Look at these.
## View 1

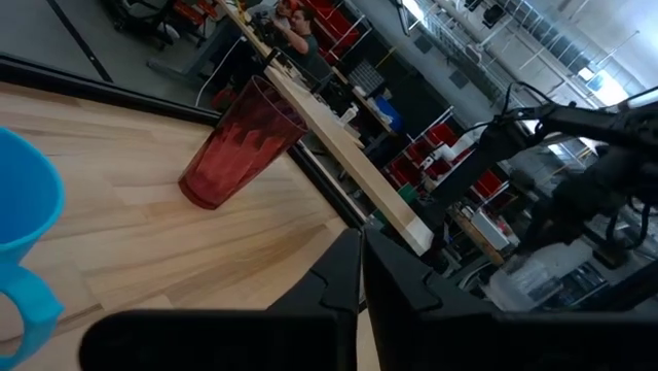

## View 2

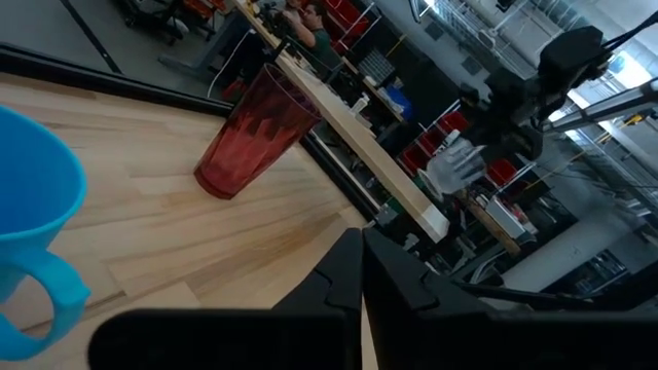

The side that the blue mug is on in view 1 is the left.
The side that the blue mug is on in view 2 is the left.
